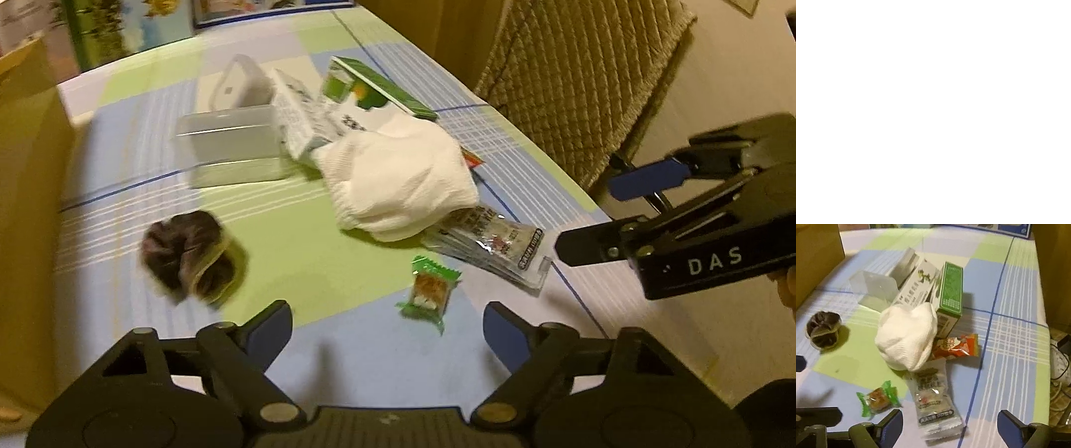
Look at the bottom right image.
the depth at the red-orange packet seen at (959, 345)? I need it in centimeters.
26.2cm

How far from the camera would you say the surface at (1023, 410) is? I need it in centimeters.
22.1cm

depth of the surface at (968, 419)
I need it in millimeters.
219mm

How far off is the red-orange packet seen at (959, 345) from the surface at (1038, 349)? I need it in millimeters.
115mm

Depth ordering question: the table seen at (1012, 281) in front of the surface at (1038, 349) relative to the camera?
no

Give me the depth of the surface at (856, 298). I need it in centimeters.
38.5cm

